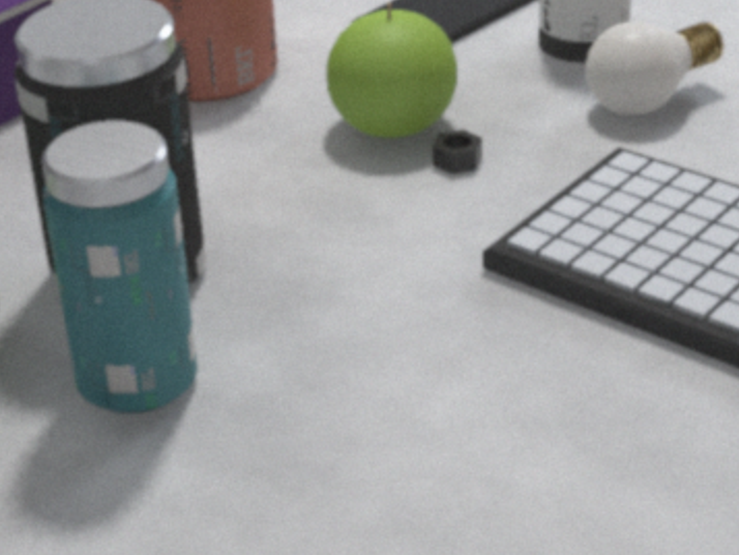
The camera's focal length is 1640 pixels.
> What is the range offset of the surface at column 578, row 44 behind the surface at column 564, row 249?
Options: 80.6 centimeters | 20.0 centimeters | 40.1 centimeters
20.0 centimeters
> closer one? the nut near column 458, row 152 / the surface at column 181, row 166
Options: the nut near column 458, row 152 | the surface at column 181, row 166
the surface at column 181, row 166
> what is distance of the surface at column 141, row 88 to the camera
Options: 77.4 centimeters | 46.3 centimeters
77.4 centimeters
> Depth of the surface at column 456, row 168 from the viewer?
Options: 64.4 centimeters | 94.3 centimeters
94.3 centimeters
> Guess how far the surface at column 696, row 251 is from the lens.
Options: 176.8 centimeters | 83.9 centimeters | 121.8 centimeters | 256.7 centimeters
83.9 centimeters
